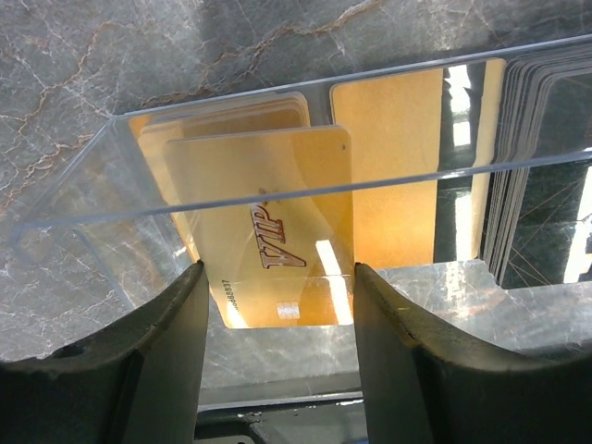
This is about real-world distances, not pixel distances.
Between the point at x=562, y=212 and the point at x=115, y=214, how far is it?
0.171 m
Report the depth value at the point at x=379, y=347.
0.107 m
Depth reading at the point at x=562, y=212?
0.137 m
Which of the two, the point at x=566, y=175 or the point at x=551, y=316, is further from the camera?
The point at x=551, y=316
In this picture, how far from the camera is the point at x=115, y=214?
0.169 m
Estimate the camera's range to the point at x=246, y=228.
0.135 m
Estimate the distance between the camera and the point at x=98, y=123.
0.143 m
